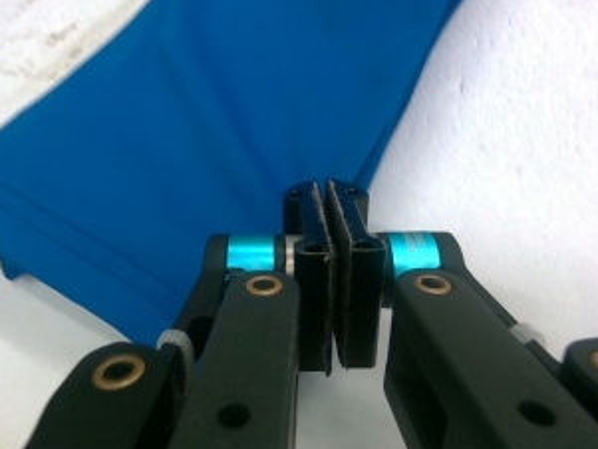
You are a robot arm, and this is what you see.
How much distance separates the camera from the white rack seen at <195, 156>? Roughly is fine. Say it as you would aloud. not in frame
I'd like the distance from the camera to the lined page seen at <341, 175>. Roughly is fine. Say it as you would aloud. not in this picture
